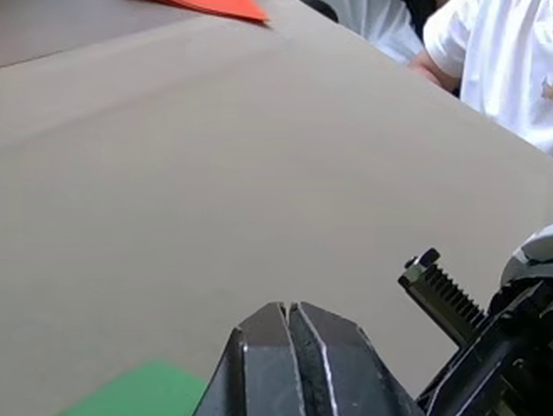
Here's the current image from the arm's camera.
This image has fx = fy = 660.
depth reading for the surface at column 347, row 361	72 millimetres.
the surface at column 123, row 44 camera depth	468 millimetres.
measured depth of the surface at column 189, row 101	438 millimetres.
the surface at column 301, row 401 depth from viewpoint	67 millimetres.
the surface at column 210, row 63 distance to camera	506 millimetres.
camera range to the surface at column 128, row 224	315 millimetres.
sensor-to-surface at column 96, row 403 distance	228 millimetres.
